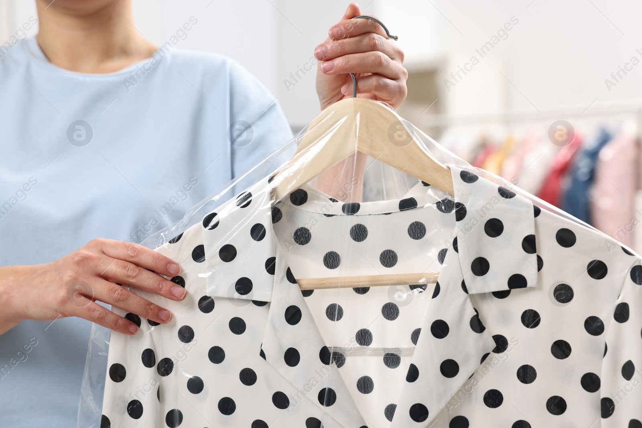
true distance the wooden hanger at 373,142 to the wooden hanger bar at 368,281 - 12.8 centimetres.
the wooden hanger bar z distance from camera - 57.2 centimetres.
